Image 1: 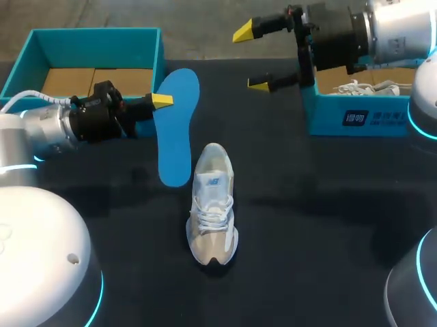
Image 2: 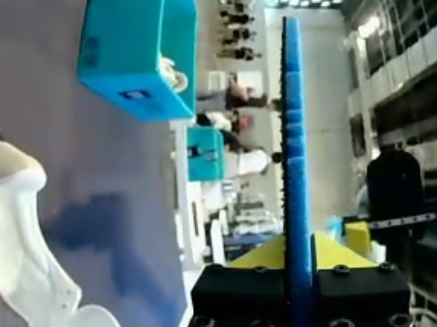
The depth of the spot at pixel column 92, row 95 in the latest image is 0.52 m.
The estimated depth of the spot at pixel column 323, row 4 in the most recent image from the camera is 6.58 m.
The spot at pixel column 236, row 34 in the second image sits 6.66 m from the camera.
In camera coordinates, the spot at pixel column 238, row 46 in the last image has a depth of 6.71 m.
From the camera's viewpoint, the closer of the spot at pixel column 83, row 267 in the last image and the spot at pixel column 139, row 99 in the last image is the spot at pixel column 83, row 267 in the last image.
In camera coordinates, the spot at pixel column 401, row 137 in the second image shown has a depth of 5.85 m.
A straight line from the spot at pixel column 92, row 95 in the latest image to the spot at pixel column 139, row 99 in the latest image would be 0.10 m long.
